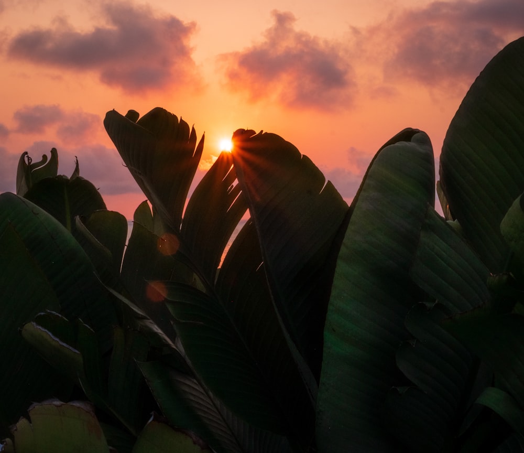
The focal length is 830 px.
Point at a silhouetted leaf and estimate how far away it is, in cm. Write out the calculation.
Position in the image: (292, 232)
Edge pixels: (269, 133), (317, 379)
Apparent size = √((317 − 269)² + (379 − 133)²) = 251 px
Actual size ≈ 70.0 cm
Depth = focal length × actual size / apparent size = 830 × 70.0 / 251 = 231.5 cm
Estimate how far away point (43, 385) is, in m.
2.42
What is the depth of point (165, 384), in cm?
224.5
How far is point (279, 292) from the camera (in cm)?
230.7
